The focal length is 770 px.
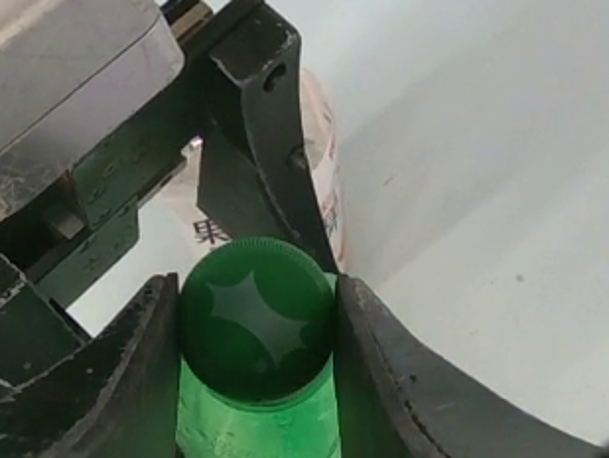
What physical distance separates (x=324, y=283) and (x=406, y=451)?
0.067m

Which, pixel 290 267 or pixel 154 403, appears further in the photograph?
pixel 290 267

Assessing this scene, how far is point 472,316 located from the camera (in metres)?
0.472

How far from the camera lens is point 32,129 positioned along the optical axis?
106 millimetres

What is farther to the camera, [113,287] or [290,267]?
[113,287]

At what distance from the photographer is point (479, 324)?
0.469m

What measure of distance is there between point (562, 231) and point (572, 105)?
96 millimetres

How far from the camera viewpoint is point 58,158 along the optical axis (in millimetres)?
110

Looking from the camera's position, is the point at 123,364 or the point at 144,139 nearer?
the point at 123,364

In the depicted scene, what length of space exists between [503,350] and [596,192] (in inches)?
4.84

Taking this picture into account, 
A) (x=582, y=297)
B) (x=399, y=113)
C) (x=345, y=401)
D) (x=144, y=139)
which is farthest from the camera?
(x=399, y=113)

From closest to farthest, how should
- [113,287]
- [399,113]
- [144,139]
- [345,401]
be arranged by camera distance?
[345,401] → [144,139] → [113,287] → [399,113]

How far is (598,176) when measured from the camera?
1.651 feet

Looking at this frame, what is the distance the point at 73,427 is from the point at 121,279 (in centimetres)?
43.7

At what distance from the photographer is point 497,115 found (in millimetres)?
531

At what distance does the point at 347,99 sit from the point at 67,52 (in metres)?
0.453

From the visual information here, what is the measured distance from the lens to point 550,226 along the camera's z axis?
0.492 metres

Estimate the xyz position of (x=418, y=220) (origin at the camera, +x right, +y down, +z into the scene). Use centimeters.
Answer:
(7.3, -0.6, 50.3)

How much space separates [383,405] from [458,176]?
439 millimetres

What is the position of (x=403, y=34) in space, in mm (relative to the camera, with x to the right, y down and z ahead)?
(72, -143, 569)

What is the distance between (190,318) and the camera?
134 mm

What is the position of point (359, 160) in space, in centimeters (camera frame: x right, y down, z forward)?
(3.7, -4.6, 52.6)

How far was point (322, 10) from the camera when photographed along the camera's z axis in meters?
0.586
